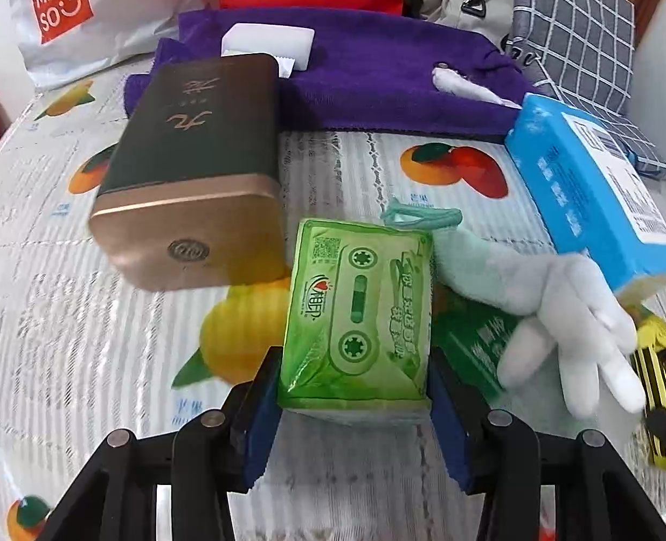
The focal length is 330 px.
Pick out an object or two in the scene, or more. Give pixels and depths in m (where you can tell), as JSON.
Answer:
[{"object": "green tissue pack", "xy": [358, 314], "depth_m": 0.103}, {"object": "white Miniso bag", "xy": [75, 5]}, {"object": "purple towel", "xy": [361, 69], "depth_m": 0.267}]

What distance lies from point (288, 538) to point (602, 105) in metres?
0.584

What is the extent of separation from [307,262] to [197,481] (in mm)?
77

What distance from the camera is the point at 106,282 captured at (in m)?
0.149

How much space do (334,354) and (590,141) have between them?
0.222 metres

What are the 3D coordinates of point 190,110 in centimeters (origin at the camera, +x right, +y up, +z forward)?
(-6.5, 7.1, 12.7)

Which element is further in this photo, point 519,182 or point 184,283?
point 519,182

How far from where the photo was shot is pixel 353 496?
112 millimetres

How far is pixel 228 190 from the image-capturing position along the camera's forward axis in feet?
0.349

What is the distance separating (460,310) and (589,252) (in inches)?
3.70

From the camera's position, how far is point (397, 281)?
0.355 ft

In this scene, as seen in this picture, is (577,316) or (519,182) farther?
(519,182)

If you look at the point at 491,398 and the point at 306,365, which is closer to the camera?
the point at 306,365

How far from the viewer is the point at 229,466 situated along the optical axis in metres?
0.064

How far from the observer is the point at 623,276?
12.5 cm

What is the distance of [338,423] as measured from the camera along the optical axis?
126mm

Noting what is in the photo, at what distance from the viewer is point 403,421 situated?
0.115 meters

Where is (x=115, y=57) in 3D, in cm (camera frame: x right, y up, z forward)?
(-24.9, 23.5, 25.1)
